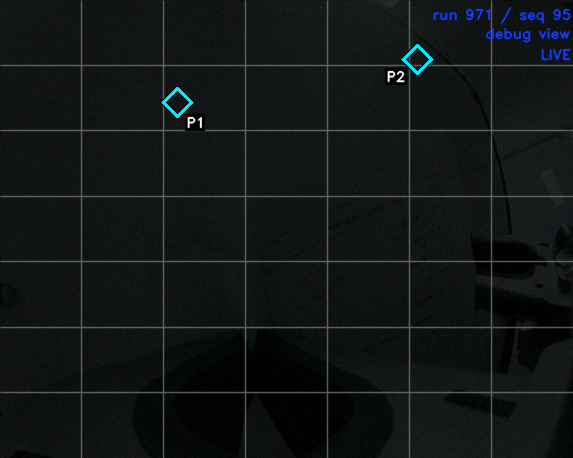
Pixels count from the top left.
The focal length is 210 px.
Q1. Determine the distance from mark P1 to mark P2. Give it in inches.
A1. 18.3

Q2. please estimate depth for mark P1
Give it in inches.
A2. 5.9

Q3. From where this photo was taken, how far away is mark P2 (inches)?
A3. 13.2

